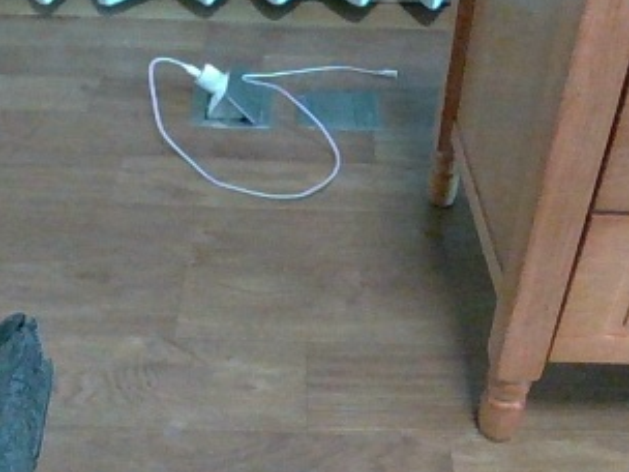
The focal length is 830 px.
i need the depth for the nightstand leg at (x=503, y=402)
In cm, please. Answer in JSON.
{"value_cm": 72.2}

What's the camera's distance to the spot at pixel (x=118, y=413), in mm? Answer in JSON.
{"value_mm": 769}

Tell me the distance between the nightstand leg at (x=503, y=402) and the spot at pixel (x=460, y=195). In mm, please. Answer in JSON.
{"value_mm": 393}

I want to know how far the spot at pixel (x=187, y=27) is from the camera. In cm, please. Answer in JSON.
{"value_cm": 145.1}

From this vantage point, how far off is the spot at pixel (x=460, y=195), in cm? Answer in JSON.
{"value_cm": 106.3}

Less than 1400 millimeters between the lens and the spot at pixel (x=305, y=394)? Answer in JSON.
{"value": true}

